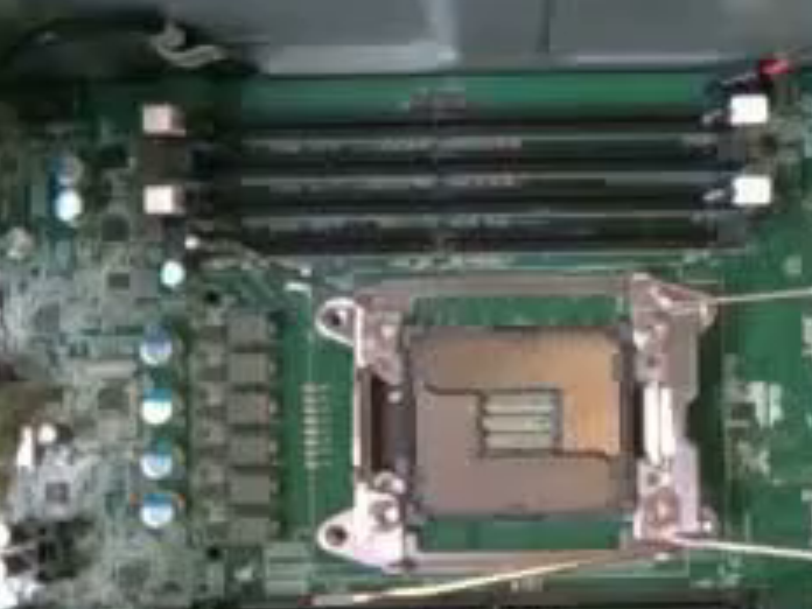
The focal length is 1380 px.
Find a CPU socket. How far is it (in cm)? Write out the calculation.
Position in the image: (516, 397)
Endpoints: (356, 423), (685, 418)
Size in pixels = sqrt((685 - 356)**2 + (423 - 418)**2) = 329 px
Real size ~ 8.5 cm
Distance = focal length * real size / size in pixels = 1380 * 8.5 / 329 = 35.7 cm
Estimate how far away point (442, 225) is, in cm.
36.1
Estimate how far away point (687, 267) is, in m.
0.360
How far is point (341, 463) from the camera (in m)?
0.359
